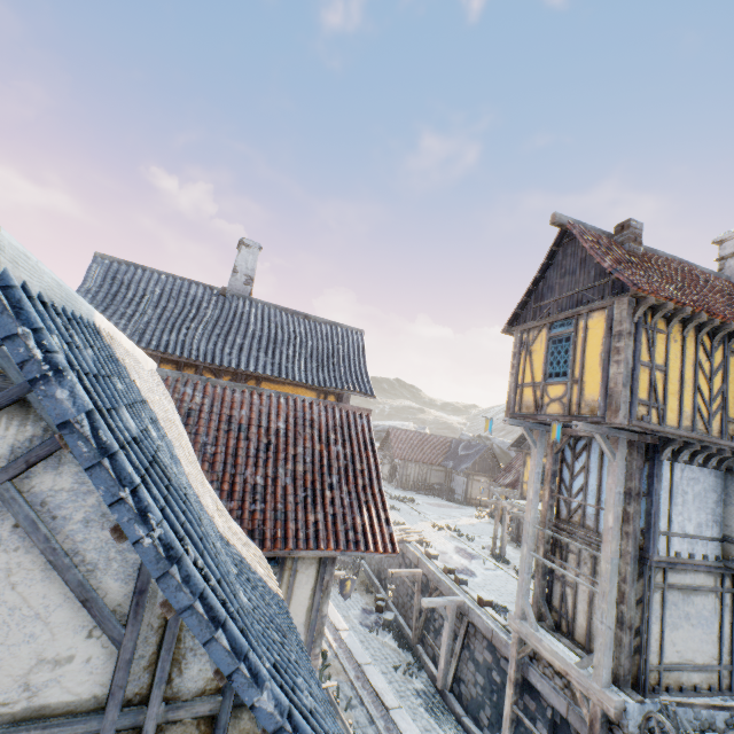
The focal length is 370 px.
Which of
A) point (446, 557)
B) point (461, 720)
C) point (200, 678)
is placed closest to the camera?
point (200, 678)

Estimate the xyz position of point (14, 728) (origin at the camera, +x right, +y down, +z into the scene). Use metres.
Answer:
(-1.86, 1.90, 1.93)

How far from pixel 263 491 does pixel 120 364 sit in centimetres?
529

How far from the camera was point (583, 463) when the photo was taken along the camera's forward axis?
11.0 metres

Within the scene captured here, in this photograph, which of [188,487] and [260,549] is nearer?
[188,487]

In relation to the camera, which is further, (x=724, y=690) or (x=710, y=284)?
(x=710, y=284)

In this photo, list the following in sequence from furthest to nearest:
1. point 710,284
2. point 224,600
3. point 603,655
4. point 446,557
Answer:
point 446,557, point 710,284, point 603,655, point 224,600

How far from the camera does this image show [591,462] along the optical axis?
10.8 meters

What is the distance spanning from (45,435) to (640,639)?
12.1 metres

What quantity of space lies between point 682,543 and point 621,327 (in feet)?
18.5

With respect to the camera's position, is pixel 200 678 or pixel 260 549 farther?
pixel 260 549

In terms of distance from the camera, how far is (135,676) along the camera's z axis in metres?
2.20

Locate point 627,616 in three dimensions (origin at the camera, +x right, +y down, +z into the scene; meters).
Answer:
(6.18, 5.90, 8.69)

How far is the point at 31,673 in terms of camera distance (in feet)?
6.56

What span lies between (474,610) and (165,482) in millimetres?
14665

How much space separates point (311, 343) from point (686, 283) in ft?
39.4

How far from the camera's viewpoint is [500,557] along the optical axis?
65.5 feet

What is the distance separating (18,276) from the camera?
1.56 meters

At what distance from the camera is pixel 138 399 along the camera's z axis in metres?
3.03

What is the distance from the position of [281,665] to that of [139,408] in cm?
208

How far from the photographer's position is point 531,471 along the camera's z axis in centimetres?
1169

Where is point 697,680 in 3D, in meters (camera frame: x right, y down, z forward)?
(7.97, 7.56, 8.84)

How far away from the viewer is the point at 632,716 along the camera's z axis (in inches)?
314
